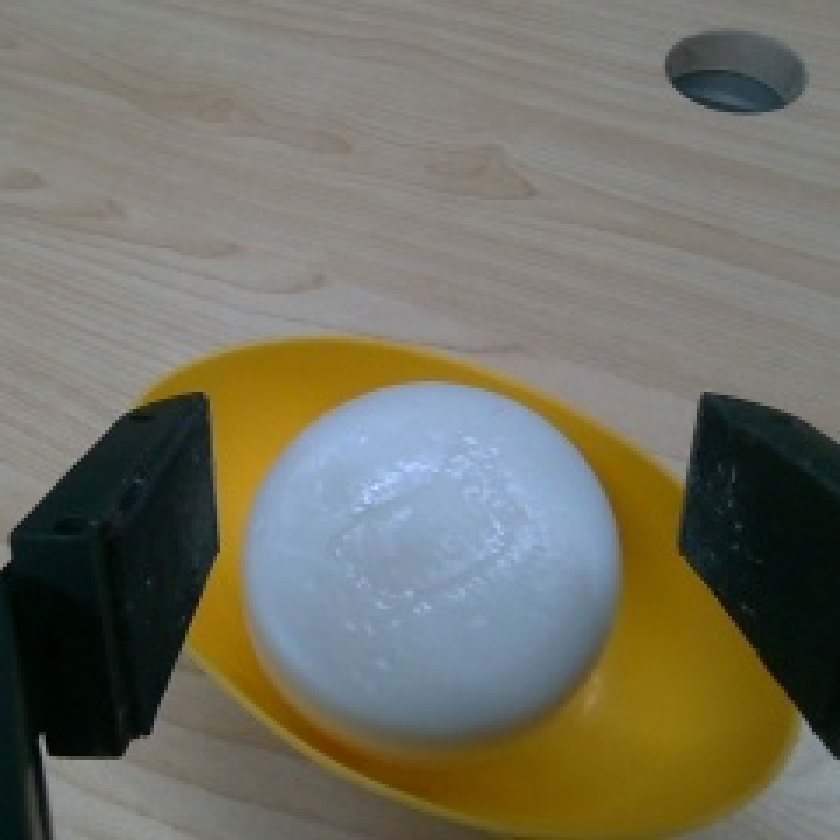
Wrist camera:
The picture puts the white ball at <435, 558> at a depth of 12.4 cm.
The real width of the white ball at <435, 558> is roughly 6.2 cm.
